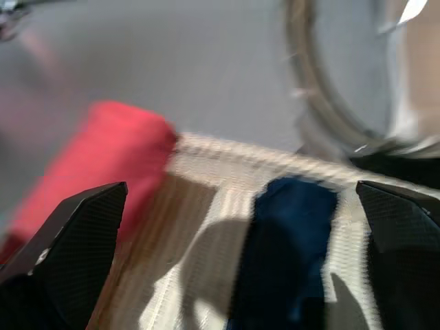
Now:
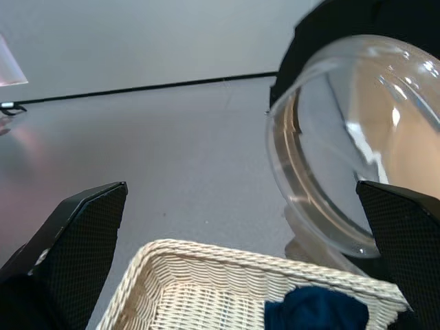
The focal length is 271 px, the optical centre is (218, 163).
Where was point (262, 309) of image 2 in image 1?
[253, 198]
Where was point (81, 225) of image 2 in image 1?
on the gripper
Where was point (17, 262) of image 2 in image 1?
on the gripper
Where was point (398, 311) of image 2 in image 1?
hidden
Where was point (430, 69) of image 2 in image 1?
out of view
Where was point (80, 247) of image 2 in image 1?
on the gripper
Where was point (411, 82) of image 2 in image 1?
out of view
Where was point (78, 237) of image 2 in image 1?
on the gripper
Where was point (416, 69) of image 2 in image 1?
out of view
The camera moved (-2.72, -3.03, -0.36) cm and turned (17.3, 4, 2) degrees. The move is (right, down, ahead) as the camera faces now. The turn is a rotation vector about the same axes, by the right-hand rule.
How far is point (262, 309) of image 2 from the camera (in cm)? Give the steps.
Match in image 1: (253, 198)
Lens distortion: small
With the camera's turn undone = (253, 198) rotated by (-17.3, -4, -2) degrees = (239, 286)
Shift in x = 239 − 262 = -23 px
Pixels from centre = 239 − 218 = 21 px
Depth = (focal length × move right − pixels from centre × move ahead) / shift = (271 × (-2.72) − 21 × (-0.36)) / (-23) = (-737.12 − (-7.56)) / (-23) = -729.56 / (-23) = 31.7 cm
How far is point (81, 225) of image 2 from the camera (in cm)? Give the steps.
Match in image 1: it moves with the camera, so can't triangulate
Estimated depth ≈ 7.5 cm
